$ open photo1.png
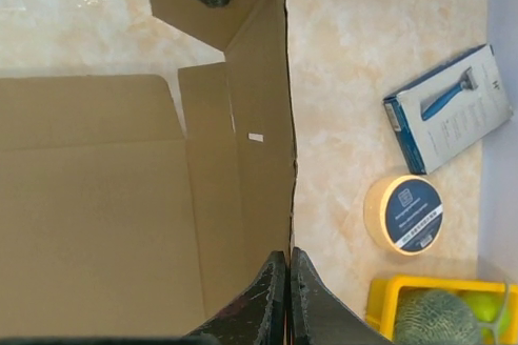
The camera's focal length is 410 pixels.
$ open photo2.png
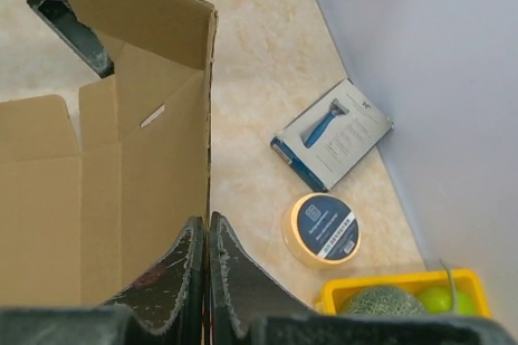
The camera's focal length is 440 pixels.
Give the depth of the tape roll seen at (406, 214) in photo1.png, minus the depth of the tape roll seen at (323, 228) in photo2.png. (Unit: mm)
-84 millimetres
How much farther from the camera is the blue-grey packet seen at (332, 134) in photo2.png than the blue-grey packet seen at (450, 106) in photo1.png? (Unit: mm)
129 millimetres
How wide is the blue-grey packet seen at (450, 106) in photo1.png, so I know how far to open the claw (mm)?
117 millimetres
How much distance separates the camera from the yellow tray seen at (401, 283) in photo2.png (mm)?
581 millimetres
